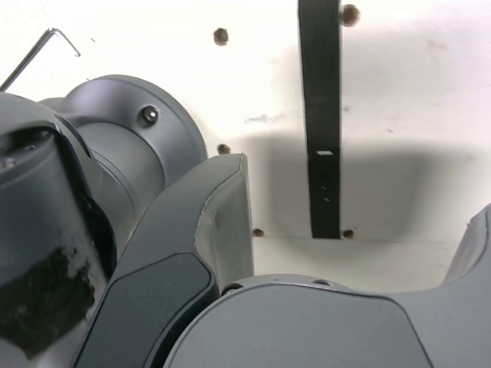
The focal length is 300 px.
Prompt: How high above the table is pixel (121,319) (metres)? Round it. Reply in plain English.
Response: It's 0.14 m up.

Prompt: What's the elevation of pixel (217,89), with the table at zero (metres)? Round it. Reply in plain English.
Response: Its height is 0.00 m.

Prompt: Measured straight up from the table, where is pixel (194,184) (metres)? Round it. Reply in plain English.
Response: Its height is 0.09 m.

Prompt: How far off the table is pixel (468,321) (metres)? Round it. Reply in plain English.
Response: It's 0.13 m up.

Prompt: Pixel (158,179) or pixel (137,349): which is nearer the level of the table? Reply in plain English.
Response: It's pixel (158,179).

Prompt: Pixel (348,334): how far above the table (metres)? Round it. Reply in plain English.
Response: Its height is 0.14 m.

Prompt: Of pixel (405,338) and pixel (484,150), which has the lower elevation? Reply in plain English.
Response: It's pixel (484,150).

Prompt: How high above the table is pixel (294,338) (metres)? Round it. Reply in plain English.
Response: It's 0.14 m up.

